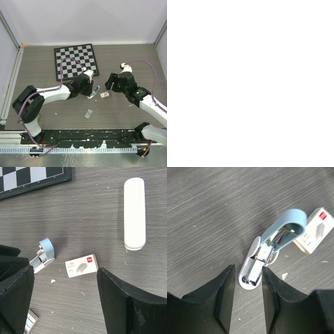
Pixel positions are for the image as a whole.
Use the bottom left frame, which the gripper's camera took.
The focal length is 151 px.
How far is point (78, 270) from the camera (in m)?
0.265
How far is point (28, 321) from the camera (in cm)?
31.4
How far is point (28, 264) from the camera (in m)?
0.264
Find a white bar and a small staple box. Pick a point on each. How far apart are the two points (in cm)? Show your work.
White bar: pixel (135, 214), depth ≈ 20.7 cm
Small staple box: pixel (81, 266), depth ≈ 26.4 cm
Difference across the image ≈ 10.4 cm
Depth difference = 26.4 - 20.7 = 5.7 cm
Straight-line distance = √(difference across the image² + depth difference²) = √(10.4² + 5.7²) = 11.9 cm
